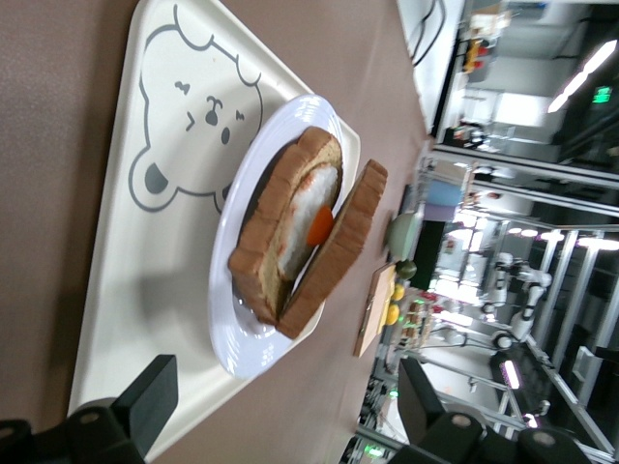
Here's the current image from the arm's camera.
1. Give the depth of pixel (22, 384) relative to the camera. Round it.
I'd estimate 16 cm.
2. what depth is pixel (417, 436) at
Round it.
12 cm or so.
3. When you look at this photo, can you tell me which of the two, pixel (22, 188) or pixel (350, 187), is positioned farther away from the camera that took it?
I'd go with pixel (350, 187).
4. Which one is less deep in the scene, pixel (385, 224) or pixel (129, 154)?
It looks like pixel (129, 154) is nearer.
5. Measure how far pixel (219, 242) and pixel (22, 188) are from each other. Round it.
That's roughly 9 cm.
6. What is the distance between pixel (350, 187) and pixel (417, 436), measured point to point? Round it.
Estimated: 41 cm.
